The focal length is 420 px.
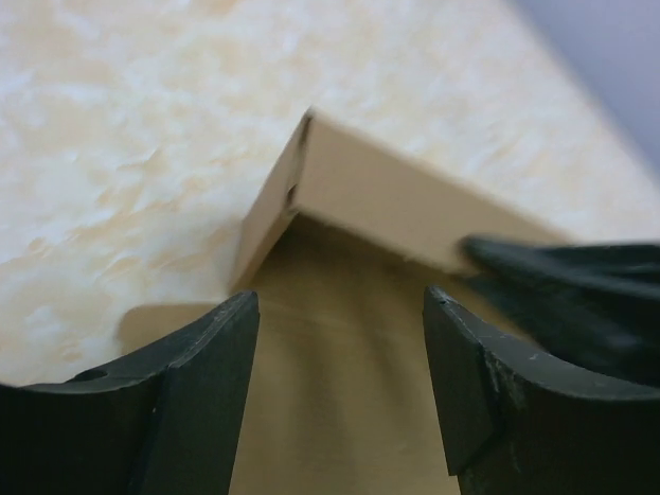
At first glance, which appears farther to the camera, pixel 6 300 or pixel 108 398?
pixel 6 300

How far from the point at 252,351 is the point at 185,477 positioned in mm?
58

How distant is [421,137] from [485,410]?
0.304 metres

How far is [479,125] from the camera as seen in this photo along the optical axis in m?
0.410

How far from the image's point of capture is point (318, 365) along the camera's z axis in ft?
0.698

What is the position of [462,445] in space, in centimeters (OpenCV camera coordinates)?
(3.2, 4.8, 10.0)

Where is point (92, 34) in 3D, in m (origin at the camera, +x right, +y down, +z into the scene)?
(-0.146, -0.131, 0.253)

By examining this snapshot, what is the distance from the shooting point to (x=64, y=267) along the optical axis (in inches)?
7.22

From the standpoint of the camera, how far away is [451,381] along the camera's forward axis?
4.28 inches

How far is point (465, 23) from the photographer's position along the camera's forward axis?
527 mm

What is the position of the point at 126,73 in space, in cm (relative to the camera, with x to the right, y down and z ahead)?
(-12.3, -10.5, 25.0)

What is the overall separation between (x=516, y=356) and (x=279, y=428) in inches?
5.38

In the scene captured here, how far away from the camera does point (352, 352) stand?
0.225 meters

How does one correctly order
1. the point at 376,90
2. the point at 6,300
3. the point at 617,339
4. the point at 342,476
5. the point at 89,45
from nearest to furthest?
the point at 617,339
the point at 6,300
the point at 342,476
the point at 89,45
the point at 376,90

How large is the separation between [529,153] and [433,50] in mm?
152

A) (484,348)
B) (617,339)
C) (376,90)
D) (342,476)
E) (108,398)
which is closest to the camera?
(108,398)

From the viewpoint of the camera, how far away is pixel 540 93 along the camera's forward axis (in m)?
0.525

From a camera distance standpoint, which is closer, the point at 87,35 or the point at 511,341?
the point at 511,341

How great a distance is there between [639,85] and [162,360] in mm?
760

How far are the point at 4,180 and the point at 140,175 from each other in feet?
0.190

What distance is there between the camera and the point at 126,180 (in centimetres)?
21.6

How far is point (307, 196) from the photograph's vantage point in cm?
14.5

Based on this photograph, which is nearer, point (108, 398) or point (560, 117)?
point (108, 398)
